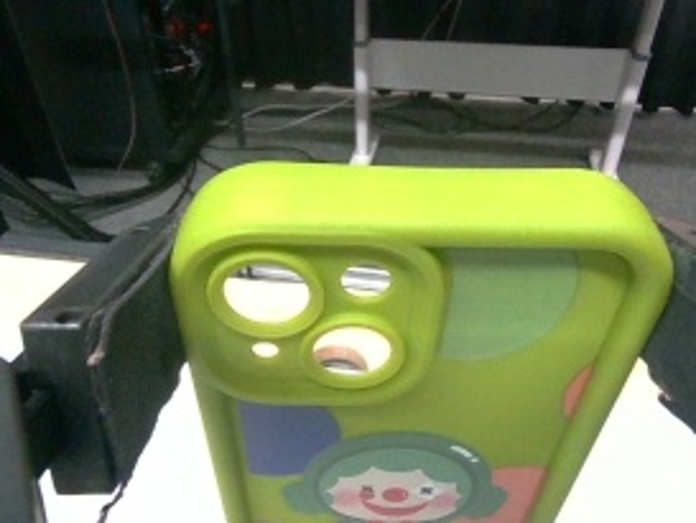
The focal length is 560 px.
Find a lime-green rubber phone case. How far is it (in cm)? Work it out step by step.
Position in the image: (419, 304)
Endpoints: (187, 343), (643, 343)
Span in pixels = 643 − 187 = 456 px
Actual span ≈ 6.9 cm
Depth = focal length × actual span / span in pixels = 560 × 6.9 / 456 = 8.5 cm
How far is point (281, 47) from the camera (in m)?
2.160
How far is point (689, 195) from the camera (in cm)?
167.1
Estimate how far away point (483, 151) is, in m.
1.878
